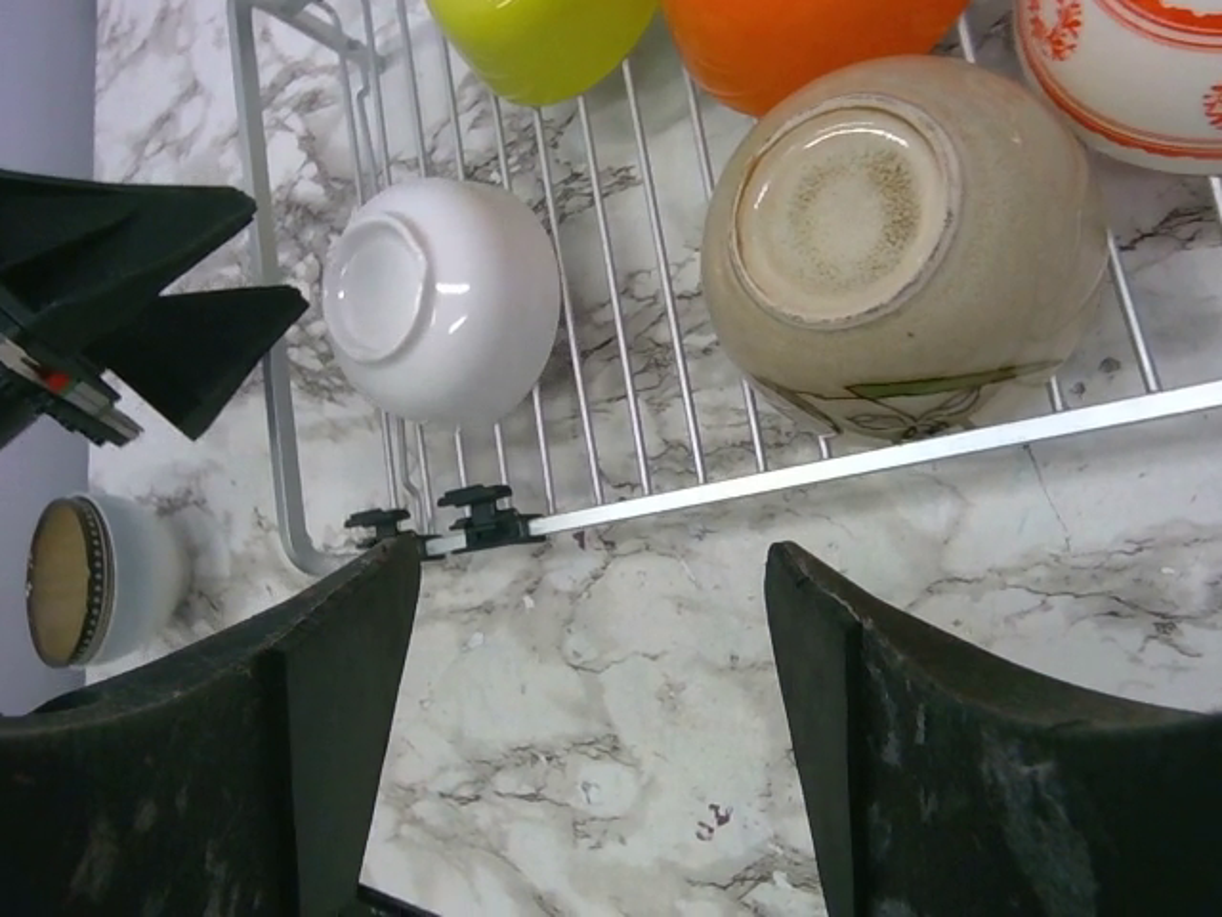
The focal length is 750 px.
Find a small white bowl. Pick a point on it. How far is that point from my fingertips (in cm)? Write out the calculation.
Where the fingertips would meet: pixel (587, 562), depth ≈ 14.9 cm
Small white bowl: pixel (443, 272), depth ≈ 28.7 cm
Ahead = object depth − fingertip depth = 28.7 − 14.9 = 13.8 cm
Right of the fingertips ≈ -6.1 cm
Down from the fingertips ≈ -9.3 cm
Straight-line distance = √(ahead² + right² + down²) = √(13.8² + (-6.1)² + (-9.3)²) = 17.7 cm
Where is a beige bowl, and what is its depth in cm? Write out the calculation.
Pixel: (905, 234)
Edges: (707, 293), (1099, 201)
Size in the image = √((1099 − 707)² + (293 − 201)²) = 403 px
Physical size ≈ 10.6 cm
Distance = focal length × physical size / size in the image = 750 × 10.6 / 403 = 19.7 cm
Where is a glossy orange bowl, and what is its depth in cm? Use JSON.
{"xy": [753, 52], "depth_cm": 23.7}
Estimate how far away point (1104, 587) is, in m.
0.248
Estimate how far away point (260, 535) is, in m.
0.500
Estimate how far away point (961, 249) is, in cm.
17.5
